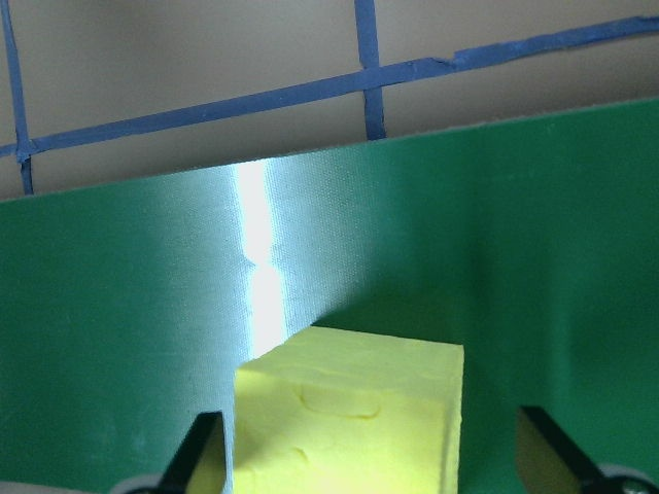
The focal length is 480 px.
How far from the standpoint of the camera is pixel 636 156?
0.152m

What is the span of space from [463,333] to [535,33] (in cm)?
14.3

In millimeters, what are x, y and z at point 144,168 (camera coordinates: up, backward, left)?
(48, -293, 116)

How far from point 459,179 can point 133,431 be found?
0.192 meters

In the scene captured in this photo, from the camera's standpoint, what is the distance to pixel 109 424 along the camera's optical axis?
235 mm

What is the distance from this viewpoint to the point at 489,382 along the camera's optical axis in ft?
0.575

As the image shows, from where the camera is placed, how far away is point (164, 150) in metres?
0.287

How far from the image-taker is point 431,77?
234mm

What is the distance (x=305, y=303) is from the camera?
7.68 inches

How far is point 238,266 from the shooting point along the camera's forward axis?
0.203 metres

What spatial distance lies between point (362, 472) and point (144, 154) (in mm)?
236

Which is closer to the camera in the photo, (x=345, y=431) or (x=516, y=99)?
(x=345, y=431)

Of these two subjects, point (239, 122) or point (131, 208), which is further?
point (239, 122)

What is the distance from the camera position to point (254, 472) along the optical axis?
14.0 cm

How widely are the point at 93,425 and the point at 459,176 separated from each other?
21.3 centimetres

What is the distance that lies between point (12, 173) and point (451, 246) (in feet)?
1.020

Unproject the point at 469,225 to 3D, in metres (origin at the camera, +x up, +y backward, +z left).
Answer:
(0.007, -0.171, -0.049)

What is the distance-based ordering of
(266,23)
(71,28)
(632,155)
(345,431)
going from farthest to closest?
(71,28), (266,23), (632,155), (345,431)

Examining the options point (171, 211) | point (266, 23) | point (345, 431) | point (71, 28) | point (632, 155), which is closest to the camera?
point (345, 431)

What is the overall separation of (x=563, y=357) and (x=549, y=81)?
0.415ft

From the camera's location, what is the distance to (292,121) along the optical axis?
25.9 centimetres

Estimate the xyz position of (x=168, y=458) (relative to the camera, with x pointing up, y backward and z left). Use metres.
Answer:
(-0.100, -0.225, 0.078)

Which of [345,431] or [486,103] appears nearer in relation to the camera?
[345,431]
